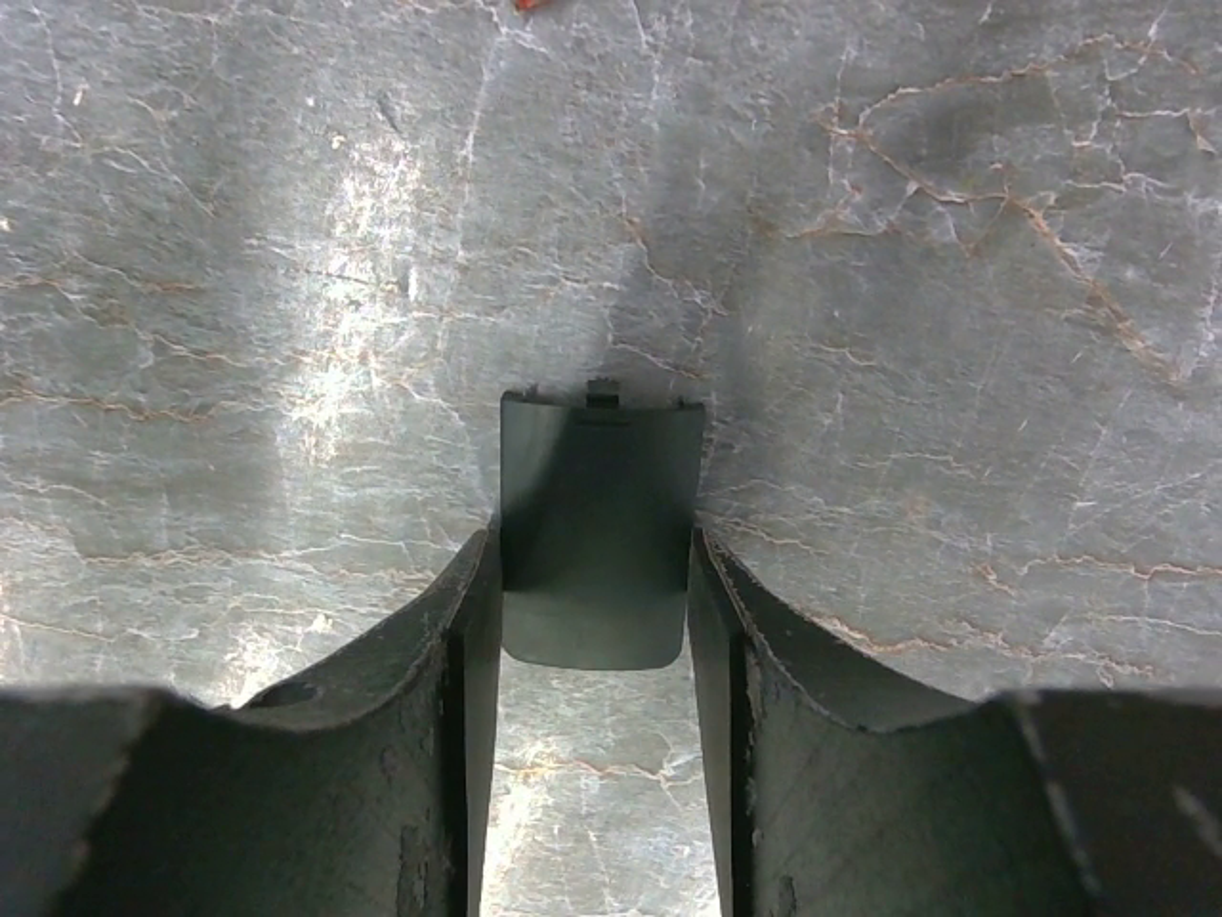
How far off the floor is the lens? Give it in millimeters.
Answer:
139 mm
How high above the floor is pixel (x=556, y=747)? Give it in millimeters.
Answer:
0 mm
